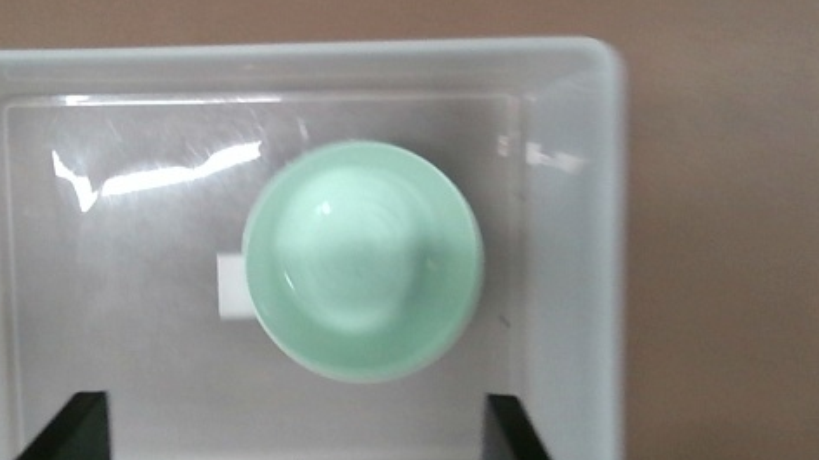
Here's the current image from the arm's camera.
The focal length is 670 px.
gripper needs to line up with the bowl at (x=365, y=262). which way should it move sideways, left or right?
right
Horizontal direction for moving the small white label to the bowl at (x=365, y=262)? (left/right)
right
